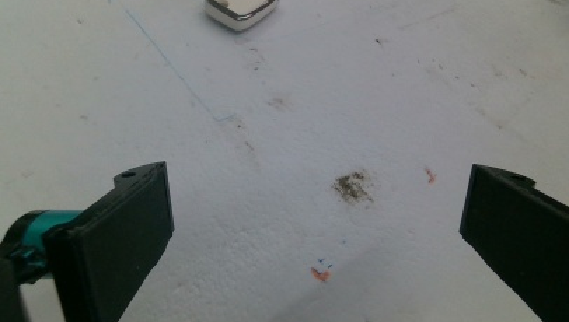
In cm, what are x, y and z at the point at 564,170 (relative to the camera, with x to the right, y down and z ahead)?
(20.4, 0.7, 21.9)

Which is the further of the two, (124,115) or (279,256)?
(124,115)

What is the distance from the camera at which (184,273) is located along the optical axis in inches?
5.34

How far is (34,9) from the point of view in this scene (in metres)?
0.212

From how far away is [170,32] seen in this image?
0.223 m

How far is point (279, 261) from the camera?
0.146 metres

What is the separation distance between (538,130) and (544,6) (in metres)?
0.271

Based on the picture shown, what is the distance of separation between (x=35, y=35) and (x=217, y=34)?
11.8 centimetres

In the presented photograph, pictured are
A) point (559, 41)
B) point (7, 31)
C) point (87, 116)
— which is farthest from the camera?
point (559, 41)

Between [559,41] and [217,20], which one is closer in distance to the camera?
[217,20]

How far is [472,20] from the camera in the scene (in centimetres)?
32.8

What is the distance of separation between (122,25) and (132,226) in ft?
0.662

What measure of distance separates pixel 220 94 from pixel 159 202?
124mm

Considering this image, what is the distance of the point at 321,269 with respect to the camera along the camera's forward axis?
0.484ft

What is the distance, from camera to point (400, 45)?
0.271 meters

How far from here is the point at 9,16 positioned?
0.204m

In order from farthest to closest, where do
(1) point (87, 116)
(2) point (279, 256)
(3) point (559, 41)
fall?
(3) point (559, 41), (1) point (87, 116), (2) point (279, 256)

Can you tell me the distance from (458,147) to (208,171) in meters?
0.171

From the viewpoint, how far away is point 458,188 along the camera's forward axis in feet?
0.628

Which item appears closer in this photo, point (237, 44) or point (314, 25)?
point (237, 44)

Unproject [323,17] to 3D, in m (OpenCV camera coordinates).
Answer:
(0.035, -0.130, 0.273)

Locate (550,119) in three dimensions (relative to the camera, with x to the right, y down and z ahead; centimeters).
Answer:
(22.3, -3.5, 25.1)

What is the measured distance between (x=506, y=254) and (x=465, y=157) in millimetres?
146
